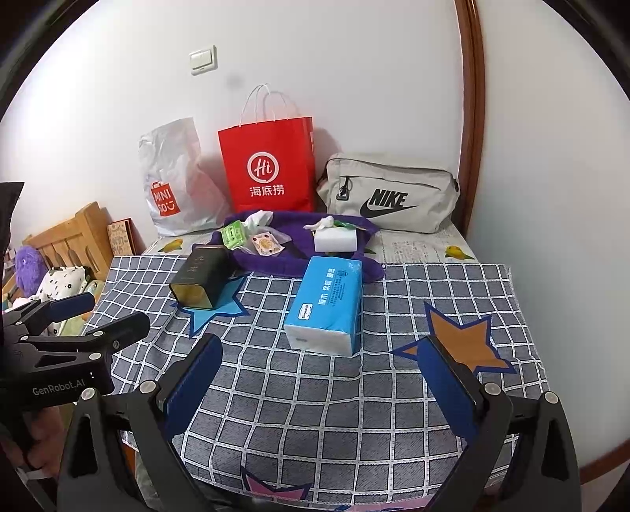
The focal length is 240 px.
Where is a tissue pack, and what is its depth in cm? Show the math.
Position in the image: (320, 322)
Opposite edges: (293, 303), (359, 308)
Apparent span = sqrt((359 - 293)^2 + (308 - 303)^2) = 66 px
True span ≈ 9.1 cm
Depth = focal length * true span / apparent span = 240 * 9.1 / 66 = 33.1 cm
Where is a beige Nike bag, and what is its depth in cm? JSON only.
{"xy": [401, 194], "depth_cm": 54.8}
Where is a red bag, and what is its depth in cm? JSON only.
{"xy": [267, 157], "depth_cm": 55.1}
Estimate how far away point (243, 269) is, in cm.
48.0
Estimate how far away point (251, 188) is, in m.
0.61
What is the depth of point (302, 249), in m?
0.53
